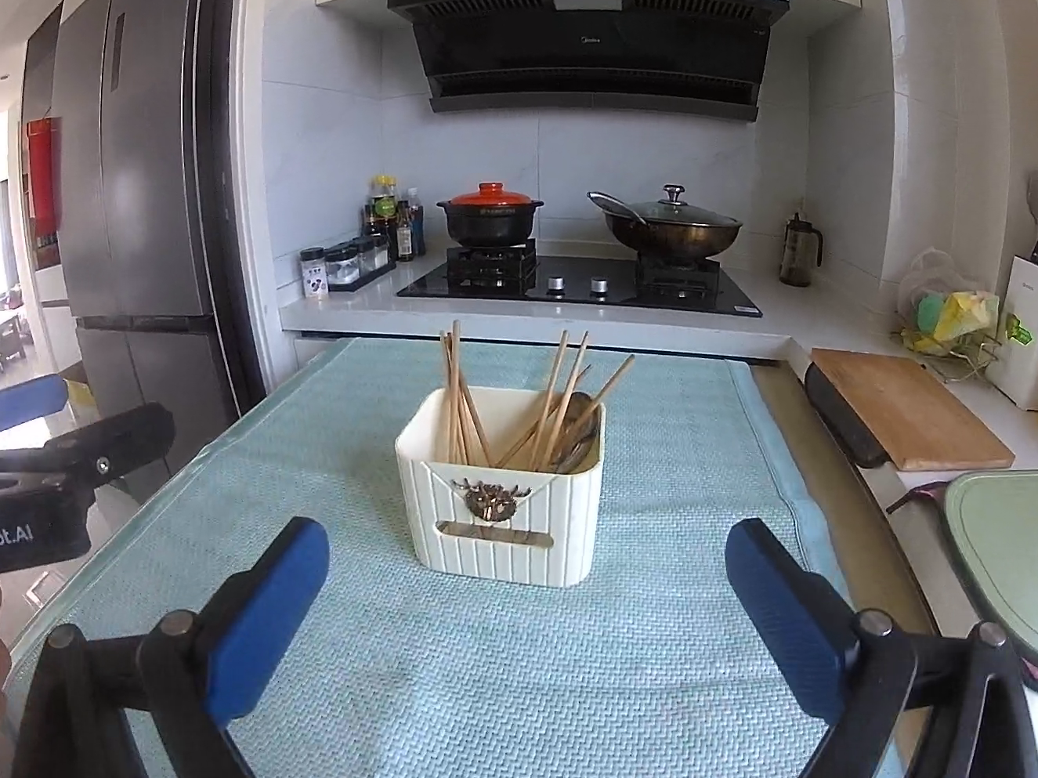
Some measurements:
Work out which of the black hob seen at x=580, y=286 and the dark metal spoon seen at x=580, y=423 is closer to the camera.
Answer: dark metal spoon
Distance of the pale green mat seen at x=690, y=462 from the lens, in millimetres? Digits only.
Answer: 549
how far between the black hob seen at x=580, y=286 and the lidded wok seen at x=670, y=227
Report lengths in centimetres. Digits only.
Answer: 23.4
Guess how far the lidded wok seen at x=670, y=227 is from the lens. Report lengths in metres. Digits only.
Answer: 0.905
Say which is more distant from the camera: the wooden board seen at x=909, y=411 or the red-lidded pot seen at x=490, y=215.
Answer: red-lidded pot
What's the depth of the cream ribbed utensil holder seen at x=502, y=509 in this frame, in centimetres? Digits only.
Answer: 35.3
